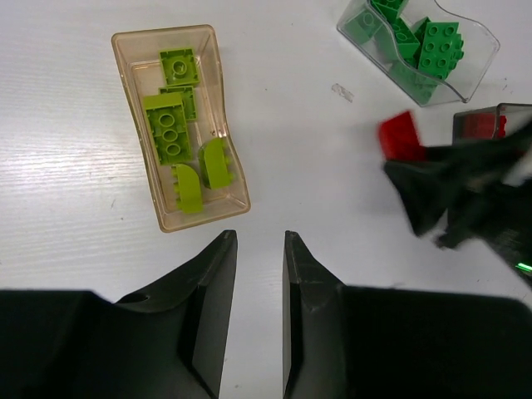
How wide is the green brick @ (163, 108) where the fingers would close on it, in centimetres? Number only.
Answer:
3.0
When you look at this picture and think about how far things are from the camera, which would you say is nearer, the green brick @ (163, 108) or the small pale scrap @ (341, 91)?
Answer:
green brick
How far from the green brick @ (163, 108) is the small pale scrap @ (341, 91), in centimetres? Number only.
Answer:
20.7
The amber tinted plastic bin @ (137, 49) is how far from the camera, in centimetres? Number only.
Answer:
27.4
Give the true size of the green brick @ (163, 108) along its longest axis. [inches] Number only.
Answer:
2.6
